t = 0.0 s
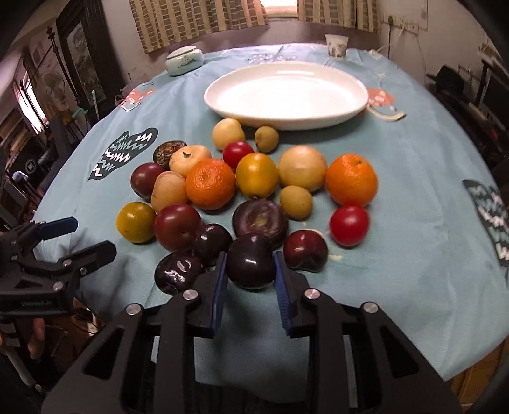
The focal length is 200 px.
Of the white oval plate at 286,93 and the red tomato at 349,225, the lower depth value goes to the red tomato.
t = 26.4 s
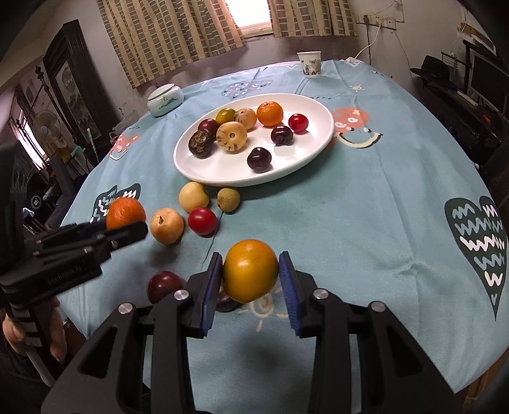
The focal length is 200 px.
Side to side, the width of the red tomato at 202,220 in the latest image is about 3.5 cm.
